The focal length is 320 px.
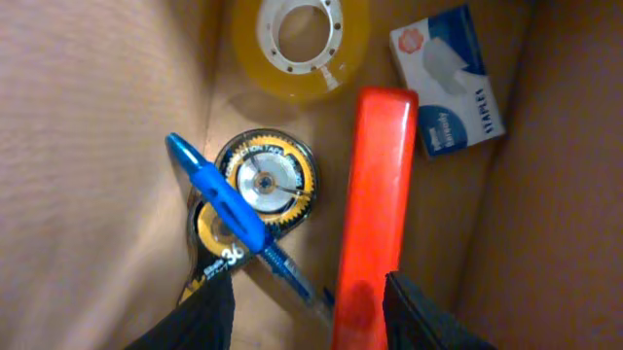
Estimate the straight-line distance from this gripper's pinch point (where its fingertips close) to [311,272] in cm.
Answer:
6.0

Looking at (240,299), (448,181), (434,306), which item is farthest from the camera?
(240,299)

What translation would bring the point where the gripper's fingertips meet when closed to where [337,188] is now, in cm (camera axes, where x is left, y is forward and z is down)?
(-1.2, 5.1, -2.8)

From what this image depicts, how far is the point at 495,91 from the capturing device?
0.131 metres

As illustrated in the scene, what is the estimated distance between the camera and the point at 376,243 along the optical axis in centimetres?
10.9

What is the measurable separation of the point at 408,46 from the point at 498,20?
1.73 inches

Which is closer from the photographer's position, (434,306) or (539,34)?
(434,306)

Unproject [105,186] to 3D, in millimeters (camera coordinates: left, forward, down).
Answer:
(62, 95, 3)

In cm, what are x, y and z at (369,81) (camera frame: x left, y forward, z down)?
(-2.5, 13.6, -4.1)

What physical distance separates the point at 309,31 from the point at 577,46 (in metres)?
0.097

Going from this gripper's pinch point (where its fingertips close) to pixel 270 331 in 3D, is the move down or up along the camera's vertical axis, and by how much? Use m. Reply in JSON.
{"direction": "down", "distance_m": 0.046}

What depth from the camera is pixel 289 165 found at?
0.138m

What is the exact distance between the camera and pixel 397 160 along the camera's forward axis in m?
0.108

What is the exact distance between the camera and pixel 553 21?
0.368ft

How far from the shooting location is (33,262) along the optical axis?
0.076 m

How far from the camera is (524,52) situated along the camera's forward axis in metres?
0.127

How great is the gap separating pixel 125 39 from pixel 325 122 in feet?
0.267

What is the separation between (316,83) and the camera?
13.0cm

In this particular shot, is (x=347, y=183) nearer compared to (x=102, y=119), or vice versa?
(x=102, y=119)

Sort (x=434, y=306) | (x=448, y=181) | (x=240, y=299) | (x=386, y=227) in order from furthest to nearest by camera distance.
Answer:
(x=240, y=299) → (x=448, y=181) → (x=386, y=227) → (x=434, y=306)

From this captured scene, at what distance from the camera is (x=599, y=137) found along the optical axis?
0.083 m

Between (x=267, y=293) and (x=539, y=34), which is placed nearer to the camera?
(x=539, y=34)

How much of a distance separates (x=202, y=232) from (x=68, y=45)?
0.091 metres

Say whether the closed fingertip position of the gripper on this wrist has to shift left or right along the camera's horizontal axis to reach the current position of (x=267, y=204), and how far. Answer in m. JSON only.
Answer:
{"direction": "left", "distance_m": 0.019}

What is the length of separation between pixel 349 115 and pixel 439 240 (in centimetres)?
7.1

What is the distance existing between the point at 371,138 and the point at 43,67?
0.091 m

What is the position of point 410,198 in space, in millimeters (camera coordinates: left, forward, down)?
(-44, 143, 10)
